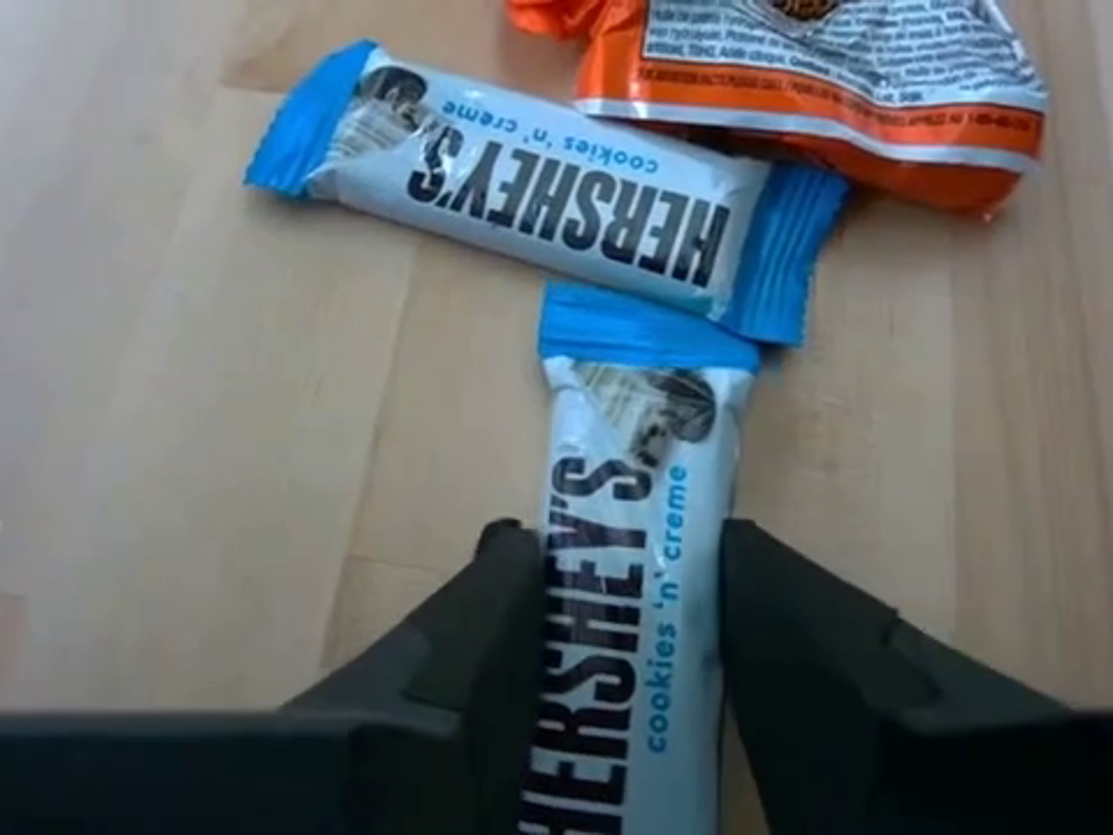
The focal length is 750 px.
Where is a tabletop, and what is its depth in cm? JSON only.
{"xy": [89, 441], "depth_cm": 11.5}
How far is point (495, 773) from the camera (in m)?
0.069
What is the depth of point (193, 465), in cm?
11.4
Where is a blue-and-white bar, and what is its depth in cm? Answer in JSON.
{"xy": [617, 592], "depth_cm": 10.2}
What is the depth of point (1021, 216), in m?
0.130
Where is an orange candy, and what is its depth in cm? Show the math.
Location: (808, 82)
Opposite edges: (583, 107), (1046, 107)
Size in the image = 1046 - 583 = 463 px
Physical size ≈ 7.2 cm
Distance from the camera = focal length * physical size / size in the image = 750 * 7.2 / 463 = 11.7 cm
